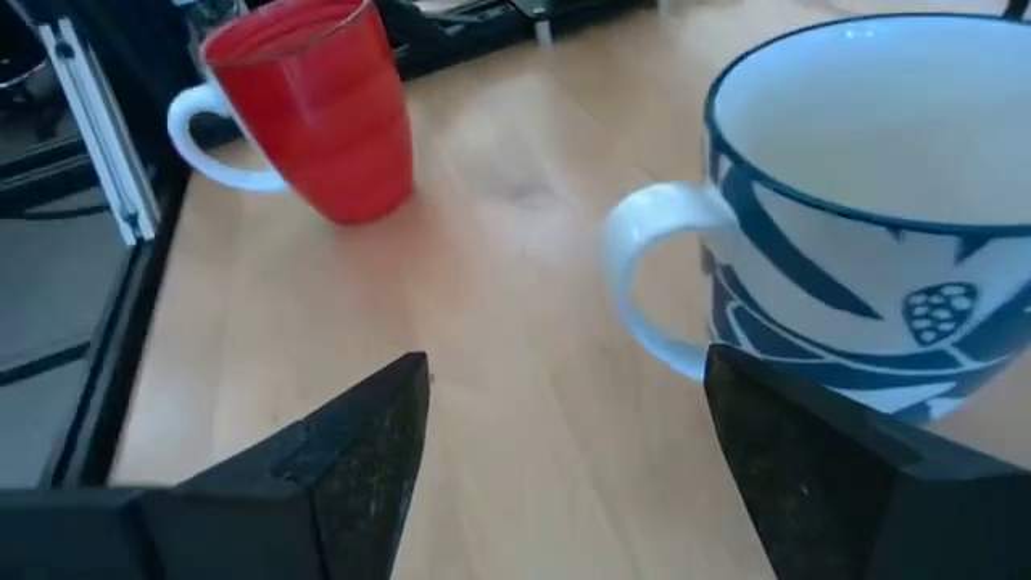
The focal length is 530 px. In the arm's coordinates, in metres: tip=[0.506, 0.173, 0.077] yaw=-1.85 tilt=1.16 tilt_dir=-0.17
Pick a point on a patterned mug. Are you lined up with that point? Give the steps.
Patterned mug: at (846, 306)
Going straight down, the gripper lands at: (613, 529)
Gap right in the image ≈ 0.057 m
Gap up in the image ≈ 0.010 m
Image right, in the arm's axes = (cos(yaw), sin(yaw)) = (cos(-1.85), sin(-1.85)) = (-0.276, -0.961)
Image up, in the arm's axes = (-sin(yaw), cos(yaw)) = (0.961, -0.276)
Move = gap right × image right + gap up × image up = 0.057 × (-0.276, -0.961) + 0.010 × (0.961, -0.276) = (-0.006, -0.058) m
Goal = tip + move = (0.506, 0.173) + (-0.006, -0.058) = (0.500, 0.115) m
Length of the move = √((-0.006)² + (-0.058)²) = 0.058 m
Lined up (within 0.02 m)? 0.058 ≥ 0.02, so no
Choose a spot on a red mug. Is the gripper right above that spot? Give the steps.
Red mug: at (298, 63)
Going straight down, the gripper lands at: (613, 529)
Gap right in the image ≈ -0.105 m
Gap up in the image ≈ 0.169 m
Image right, in the arm's axes = (cos(yaw), sin(yaw)) = (cos(-1.85), sin(-1.85)) = (-0.276, -0.961)
Image up, in the arm's axes = (-sin(yaw), cos(yaw)) = (0.961, -0.276)
Move = gap right × image right + gap up × image up = -0.105 × (-0.276, -0.961) + 0.169 × (0.961, -0.276) = (0.191, 0.054) m
Goal = tip + move = (0.506, 0.173) + (0.191, 0.054) = (0.697, 0.227) m
Length of the move = √(0.191² + 0.054²) = 0.198 m
Lined up (within 0.02 m)? 0.198 ≥ 0.02, so no
